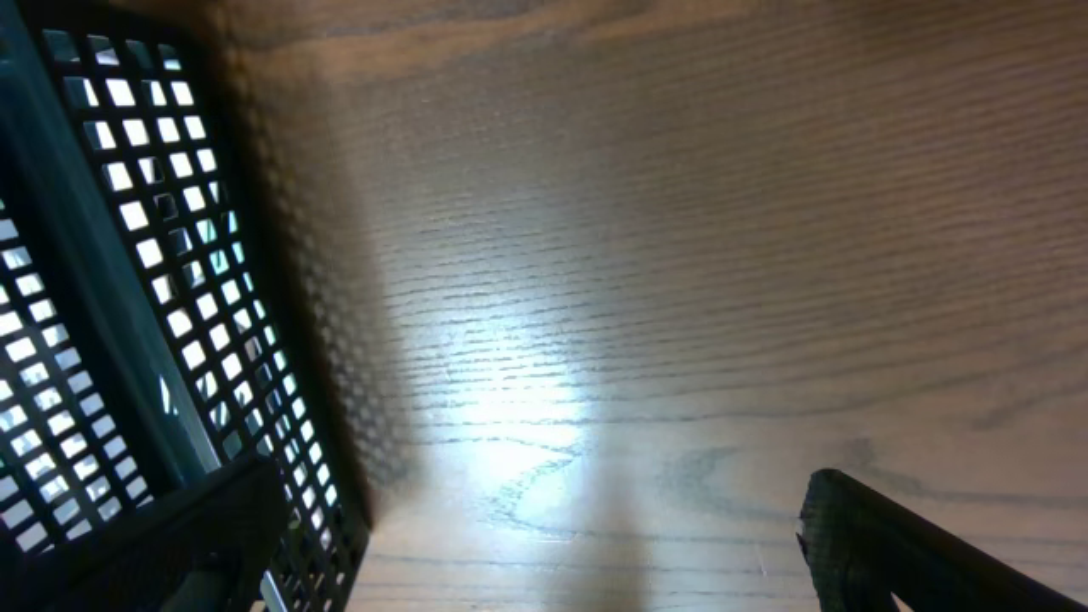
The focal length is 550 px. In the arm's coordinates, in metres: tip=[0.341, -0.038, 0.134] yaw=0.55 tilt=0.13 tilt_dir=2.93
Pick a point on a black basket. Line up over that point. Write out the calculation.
Black basket: pixel (130, 215)
Going straight down, the gripper lands at: (572, 270)
Error right in the image ≈ -0.134 m
Error up in the image ≈ 0.033 m
Image right, in the arm's axes = (cos(yaw), sin(yaw)) = (cos(0.55), sin(0.55)) = (0.853, 0.523)
Image up, in the arm's axes = (-sin(yaw), cos(yaw)) = (-0.523, 0.853)
Move = error right * image right + error up * image up = -0.134 * (0.853, 0.523) + 0.033 * (-0.523, 0.853) = (-0.132, -0.042) m
New position = tip + move = (0.341, -0.038) + (-0.132, -0.042) = (0.209, -0.080) m
Length of the move = sqrt((-0.132)^2 + (-0.042)^2) = 0.139 m
Lined up already (within 0.02 m)? 0.139 >= 0.02, so no
